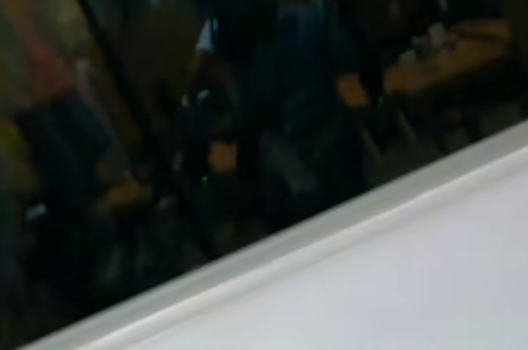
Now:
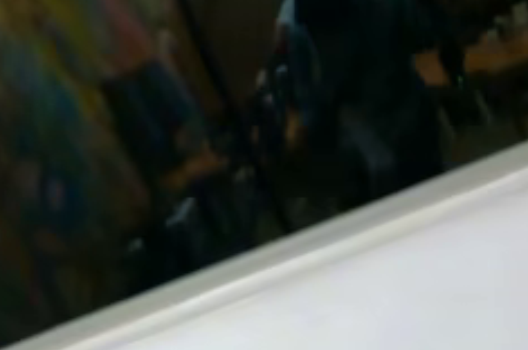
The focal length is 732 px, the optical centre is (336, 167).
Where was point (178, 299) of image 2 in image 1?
[103, 333]
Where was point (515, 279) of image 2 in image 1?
[440, 294]
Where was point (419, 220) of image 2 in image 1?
[343, 242]
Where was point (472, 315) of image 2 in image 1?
[400, 332]
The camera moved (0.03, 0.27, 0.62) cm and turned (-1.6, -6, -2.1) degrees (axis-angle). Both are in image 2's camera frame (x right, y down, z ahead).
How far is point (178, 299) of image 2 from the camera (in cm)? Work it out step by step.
Match in image 1: (103, 333)
Lens distortion: small
Without the rotation = (103, 333) rotated by (1.6, 6, 2.1) degrees = (181, 300)
Disparity in x = 181 − 178 = 3 px, too small to triangulate
Depth ≈ 70.0 cm
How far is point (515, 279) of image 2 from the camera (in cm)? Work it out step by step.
Match in image 1: (440, 294)
Lens distortion: small
Without the rotation = (440, 294) rotated by (1.6, 6, 2.1) degrees = (515, 281)
Disparity in y = 281 − 279 = 2 px, too small to triangulate
Depth ≈ 69.1 cm
